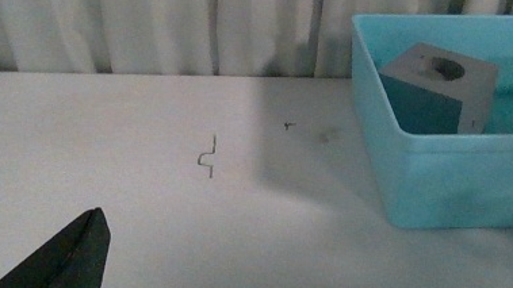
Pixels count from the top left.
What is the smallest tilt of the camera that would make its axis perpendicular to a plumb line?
37 degrees
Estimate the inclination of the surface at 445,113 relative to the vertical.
0 degrees
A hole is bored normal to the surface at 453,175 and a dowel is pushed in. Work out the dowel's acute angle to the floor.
6 degrees
